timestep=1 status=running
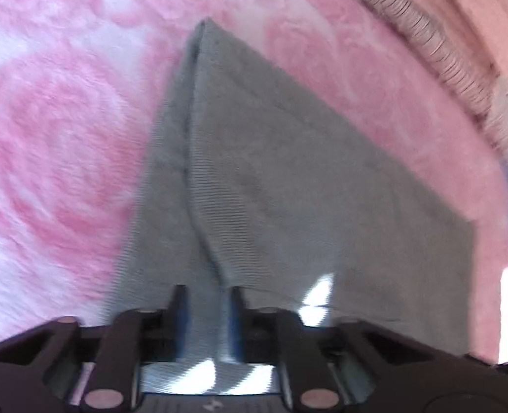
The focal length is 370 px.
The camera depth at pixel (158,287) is 17.3 centimetres.
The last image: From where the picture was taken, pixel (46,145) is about 16.3 centimetres away.
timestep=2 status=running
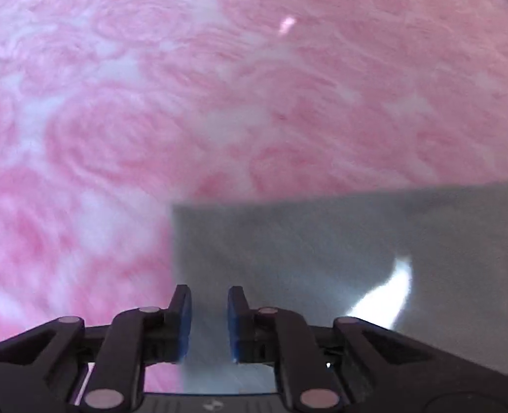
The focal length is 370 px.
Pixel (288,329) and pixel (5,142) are 27.5 centimetres apart.
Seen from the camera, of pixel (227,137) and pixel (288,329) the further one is pixel (227,137).
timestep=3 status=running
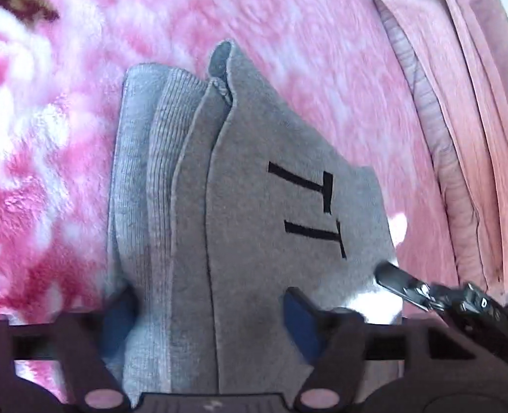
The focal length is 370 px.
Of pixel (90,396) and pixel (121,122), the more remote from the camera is pixel (121,122).
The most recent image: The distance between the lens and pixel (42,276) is 12.2 centimetres.
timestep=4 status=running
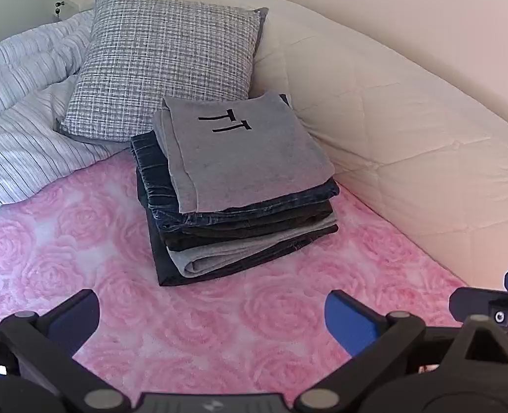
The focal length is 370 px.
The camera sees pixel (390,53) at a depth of 69.7 centimetres.
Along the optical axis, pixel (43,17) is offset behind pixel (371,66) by 83.0 centimetres.
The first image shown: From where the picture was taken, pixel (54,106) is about 17.2 centimetres away.
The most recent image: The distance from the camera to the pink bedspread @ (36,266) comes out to 57.6 centimetres.
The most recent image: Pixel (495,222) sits 58.8 centimetres from the camera.
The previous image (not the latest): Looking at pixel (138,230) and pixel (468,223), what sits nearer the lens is pixel (138,230).
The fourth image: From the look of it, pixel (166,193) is 52.8 centimetres from the camera.
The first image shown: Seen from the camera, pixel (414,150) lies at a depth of 45.3 centimetres.
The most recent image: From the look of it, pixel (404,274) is 66.9 centimetres from the camera.
